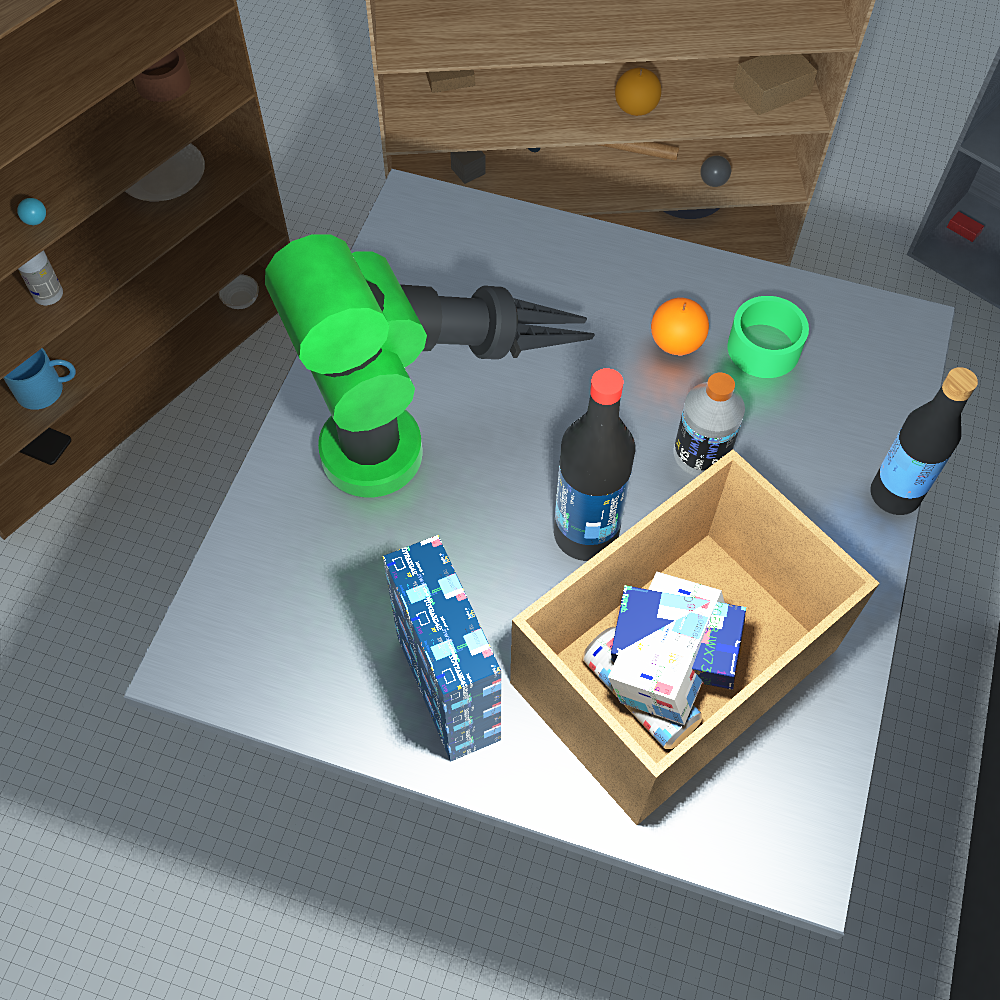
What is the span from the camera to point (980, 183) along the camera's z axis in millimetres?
2654

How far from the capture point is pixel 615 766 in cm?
115.2

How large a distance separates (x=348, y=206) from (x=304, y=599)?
1551 mm

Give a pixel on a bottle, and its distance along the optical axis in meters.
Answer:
[708, 424], 1.330 meters

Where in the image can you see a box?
[666,657]

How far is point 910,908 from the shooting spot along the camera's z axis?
1.94m

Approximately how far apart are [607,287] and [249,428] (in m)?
1.06

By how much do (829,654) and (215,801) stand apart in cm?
115.9

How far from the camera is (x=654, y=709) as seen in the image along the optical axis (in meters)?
1.19

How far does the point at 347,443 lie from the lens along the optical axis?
4.447 ft

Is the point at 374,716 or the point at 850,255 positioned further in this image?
the point at 850,255

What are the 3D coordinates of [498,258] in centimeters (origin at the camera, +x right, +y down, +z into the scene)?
(-0.2, -32.0, 158.4)

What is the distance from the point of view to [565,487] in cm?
125.2

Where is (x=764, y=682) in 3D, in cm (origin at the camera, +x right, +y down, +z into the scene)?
(24.7, 17.0, 111.3)

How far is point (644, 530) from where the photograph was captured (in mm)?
1198

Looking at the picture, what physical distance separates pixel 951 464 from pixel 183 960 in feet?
5.48

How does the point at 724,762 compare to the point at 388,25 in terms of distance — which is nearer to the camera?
the point at 724,762

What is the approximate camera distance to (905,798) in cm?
202.5

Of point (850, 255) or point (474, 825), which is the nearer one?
point (474, 825)
